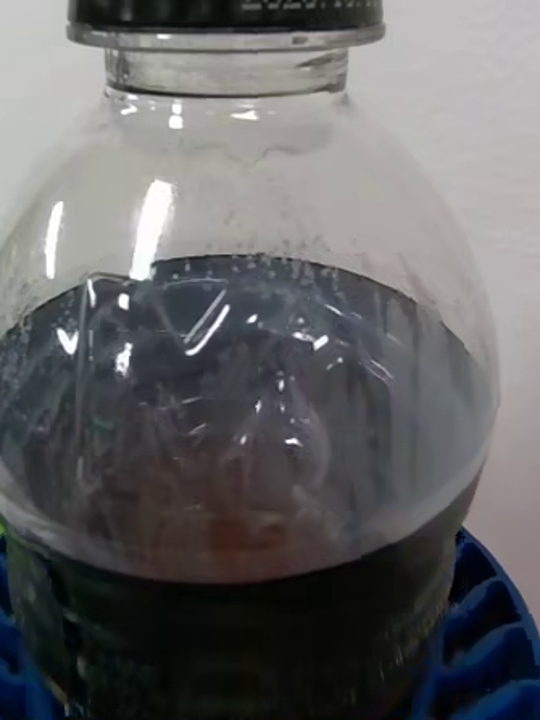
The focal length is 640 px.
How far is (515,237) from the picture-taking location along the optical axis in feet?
1.04

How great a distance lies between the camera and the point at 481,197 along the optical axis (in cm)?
31.0

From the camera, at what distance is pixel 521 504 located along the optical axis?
386 mm

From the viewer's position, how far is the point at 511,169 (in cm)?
30.3

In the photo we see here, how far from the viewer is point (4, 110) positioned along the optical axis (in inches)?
12.80

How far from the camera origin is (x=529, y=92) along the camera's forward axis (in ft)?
0.94

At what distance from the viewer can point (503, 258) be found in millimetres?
322
